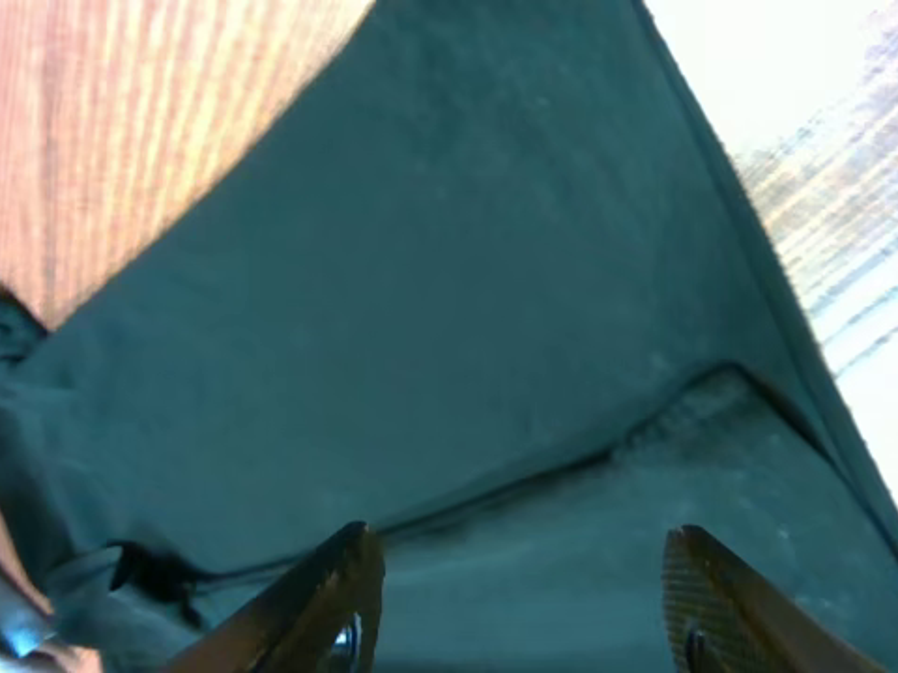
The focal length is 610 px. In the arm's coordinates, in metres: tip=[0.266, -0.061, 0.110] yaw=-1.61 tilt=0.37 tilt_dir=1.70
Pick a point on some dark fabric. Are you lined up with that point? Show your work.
Dark fabric: at (470, 268)
Spot straight below the gripper: (657, 280)
Gap right in the picture ≈ -0.067 m
Gap up in the picture ≈ -0.006 m
Picture right, in the arm's axes = (cos(yaw), sin(yaw)) = (cos(-1.61), sin(-1.61)) = (-0.039, -0.999)
Picture up, in the arm's axes = (-sin(yaw), cos(yaw)) = (0.999, -0.039)
Move = gap right · picture right + gap up · picture up = -0.067 · (-0.039, -0.999) + (-0.006) · (0.999, -0.039) = (-0.003, 0.067) m
Goal = tip + move = (0.266, -0.061) + (-0.003, 0.067) = (0.263, 0.006) m
Length of the move = √((-0.003)² + 0.067²) = 0.067 m
Lined up (within 0.02 m)? 0.067 ≥ 0.02, so no
